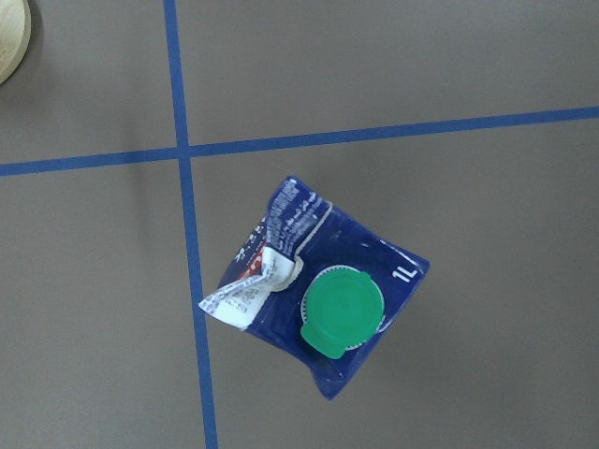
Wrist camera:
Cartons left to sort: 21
What's the as-the-crow-flies distance from the spot at pixel column 484, row 348 to the green cap near column 342, row 310 in centimeters? Tell me briefly.
It's about 25.5 centimetres.
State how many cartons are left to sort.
21 cartons
Depth reading at the spot at pixel column 484, row 348 in centimeters? Tell me briefly.
Maybe 37.1 centimetres.
Find the depth of the green cap near column 342, row 310. [centimeters] Tell me briefly.
Close to 17.1 centimetres.
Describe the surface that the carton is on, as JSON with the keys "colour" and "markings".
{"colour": "grey", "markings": "crossing blue lines"}
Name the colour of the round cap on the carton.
Bright green
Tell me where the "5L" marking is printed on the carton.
The marking on the carton reads "1L", not "5L", and it is near the right-hand corner.
